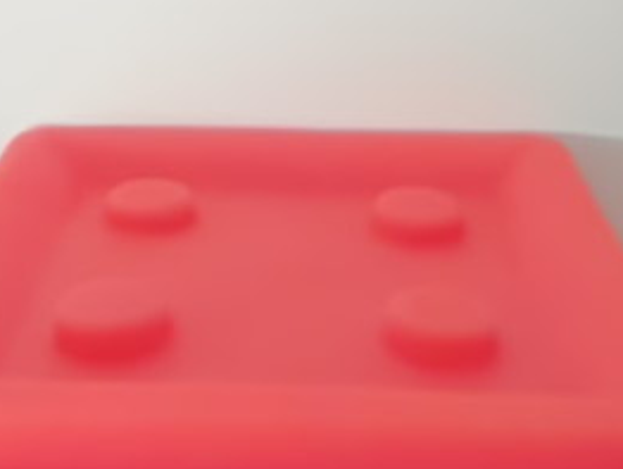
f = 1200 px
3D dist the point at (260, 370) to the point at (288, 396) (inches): 0.2
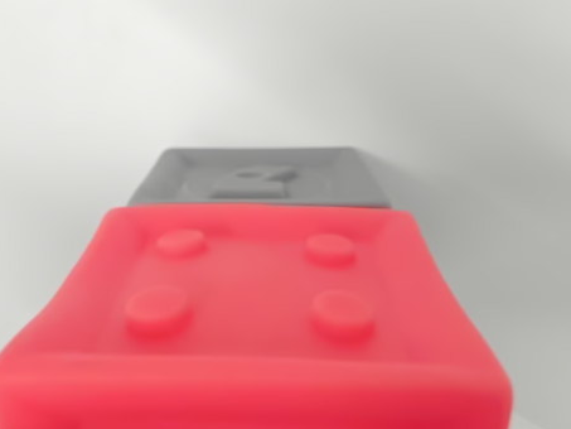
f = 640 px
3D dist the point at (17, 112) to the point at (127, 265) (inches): 4.1
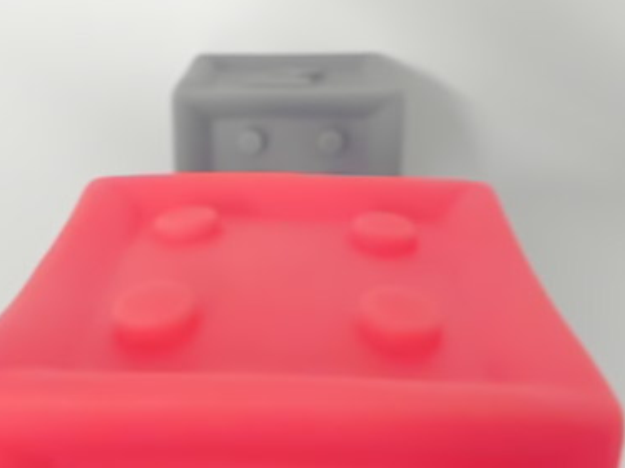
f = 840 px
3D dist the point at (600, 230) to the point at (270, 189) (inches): 7.4
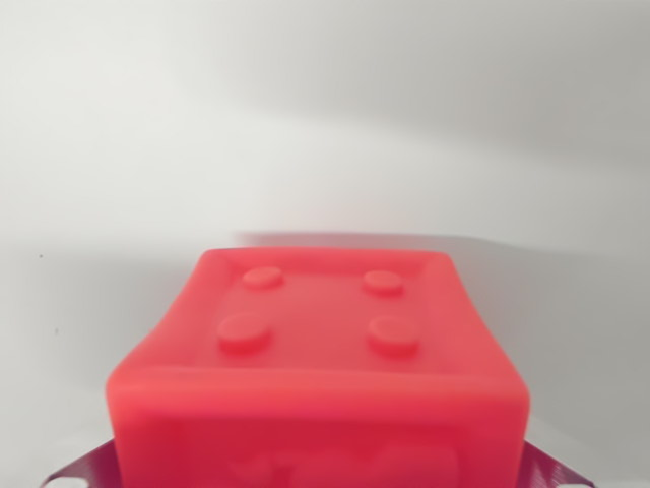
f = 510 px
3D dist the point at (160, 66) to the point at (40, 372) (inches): 3.3
